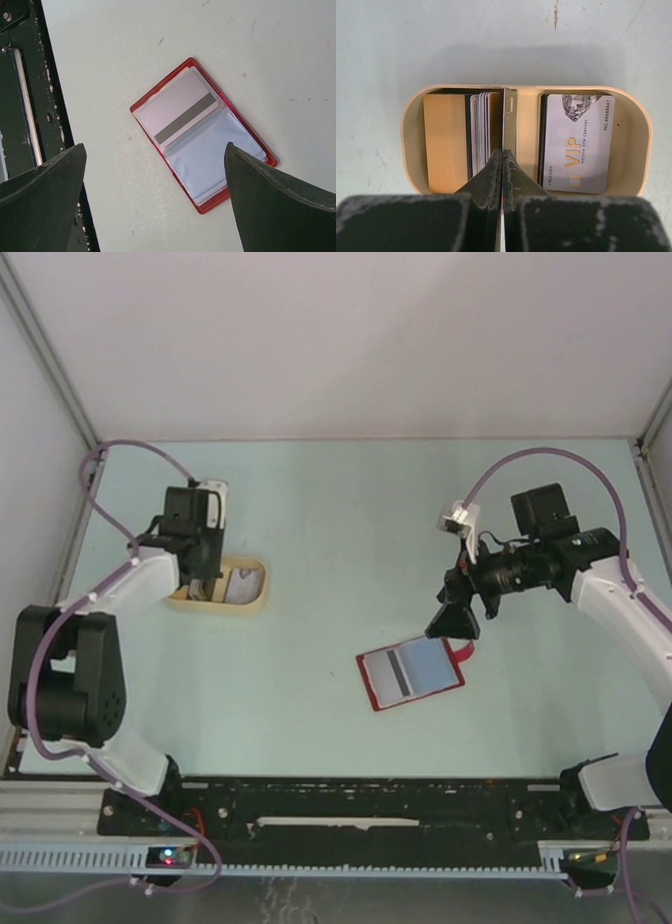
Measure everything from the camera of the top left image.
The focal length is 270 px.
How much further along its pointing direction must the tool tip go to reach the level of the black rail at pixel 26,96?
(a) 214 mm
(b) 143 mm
(a) 214 mm
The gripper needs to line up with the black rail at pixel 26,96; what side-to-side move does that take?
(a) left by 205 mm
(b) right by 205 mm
(a) left by 205 mm
